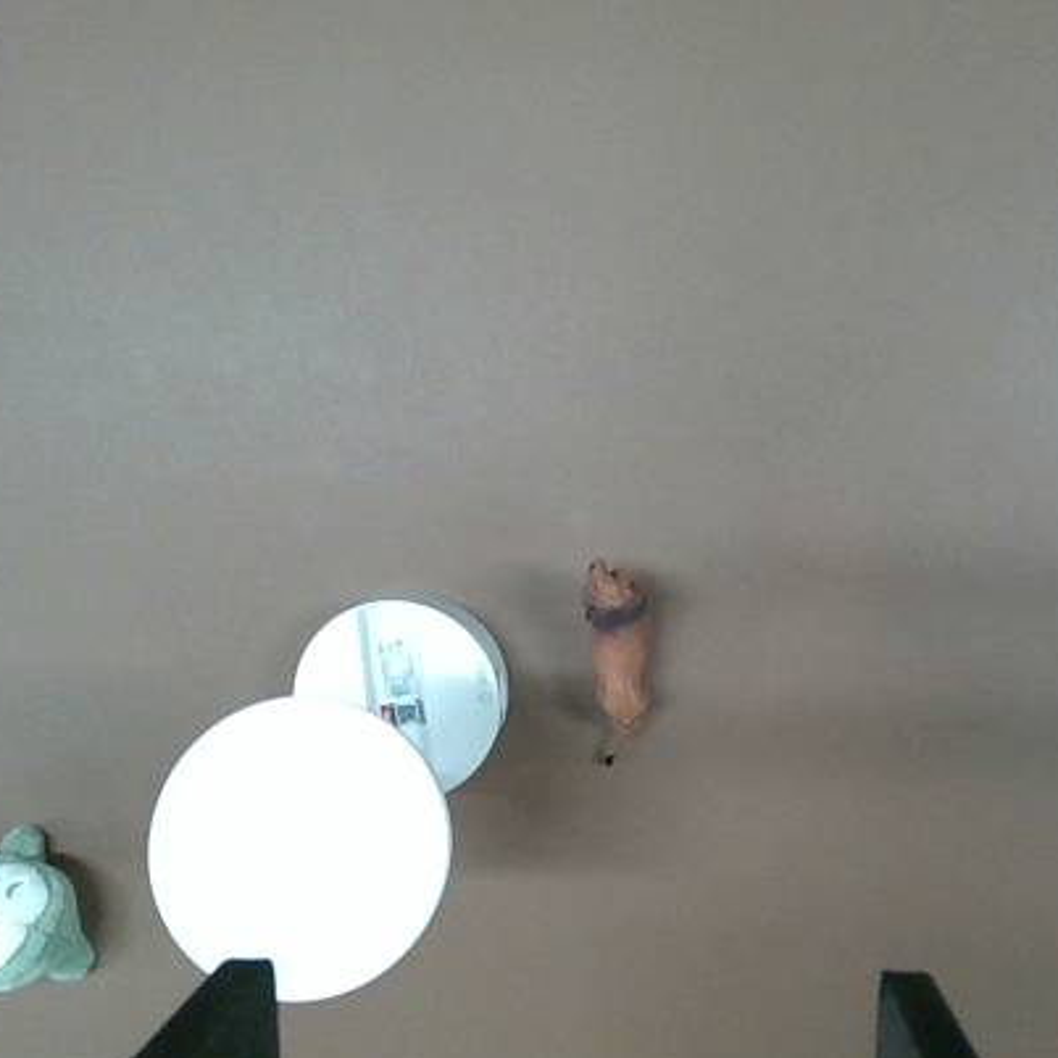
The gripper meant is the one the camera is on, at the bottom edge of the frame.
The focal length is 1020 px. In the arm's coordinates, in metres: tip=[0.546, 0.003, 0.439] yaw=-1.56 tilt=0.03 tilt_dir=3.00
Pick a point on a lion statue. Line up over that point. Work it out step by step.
Lion statue: at (622, 661)
Spot straight below the gripper: (627, 670)
Error right in the picture ≈ -0.003 m
Error up in the picture ≈ 0.005 m
Picture right, in the arm's axes = (cos(yaw), sin(yaw)) = (cos(-1.56), sin(-1.56)) = (0.011, -1.000)
Picture up, in the arm's axes = (-sin(yaw), cos(yaw)) = (1.000, 0.011)
Move = error right * picture right + error up * picture up = -0.003 * (0.011, -1.000) + 0.005 * (1.000, 0.011) = (0.005, 0.003) m
Target = tip + move = (0.546, 0.003) + (0.005, 0.003) = (0.551, 0.006) m
Distance to move = sqrt(0.005^2 + 0.003^2) = 0.006 m
Lined up to begin with (within 0.02 m)? 0.006 < 0.02, so yes
